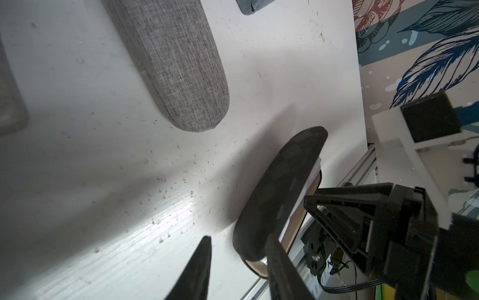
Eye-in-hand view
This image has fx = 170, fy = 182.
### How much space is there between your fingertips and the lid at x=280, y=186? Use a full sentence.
The lid at x=280, y=186 sits 0.077 m from the gripper's fingertips.

